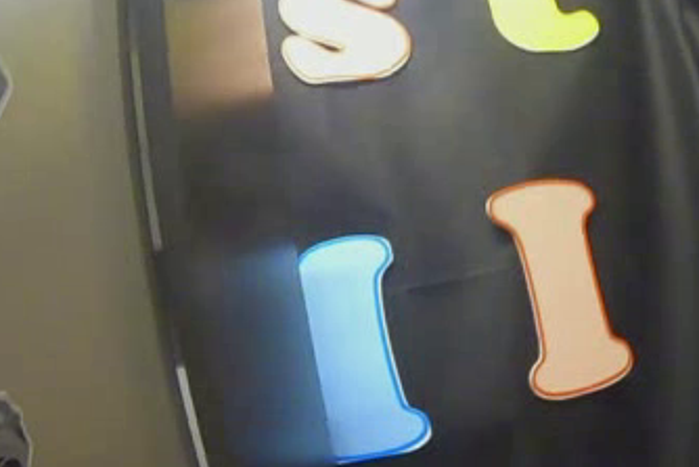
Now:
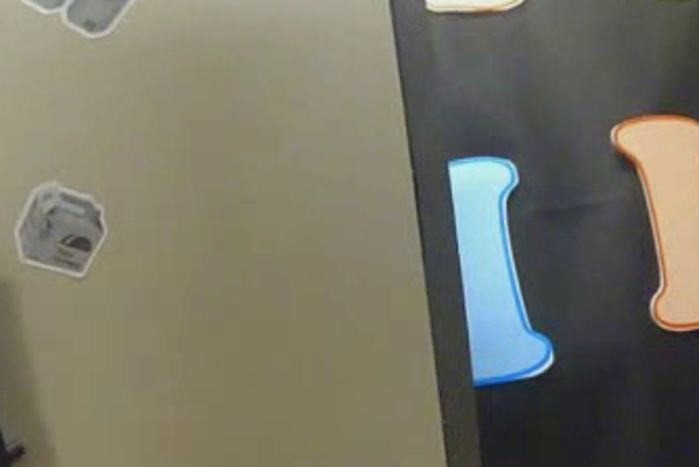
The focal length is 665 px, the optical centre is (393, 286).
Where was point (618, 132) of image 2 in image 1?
[494, 202]
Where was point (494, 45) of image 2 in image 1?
[372, 115]
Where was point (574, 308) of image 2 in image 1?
[452, 383]
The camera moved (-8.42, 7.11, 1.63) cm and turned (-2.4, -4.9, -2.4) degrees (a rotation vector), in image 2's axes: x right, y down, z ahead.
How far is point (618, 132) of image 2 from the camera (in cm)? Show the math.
Same point in image 1: (494, 202)
Lens distortion: too large to triangulate
Estimated depth ≈ 82.2 cm
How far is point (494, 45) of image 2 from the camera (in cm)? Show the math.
Same point in image 1: (372, 115)
Lens distortion: too large to triangulate
Estimated depth ≈ 83.7 cm
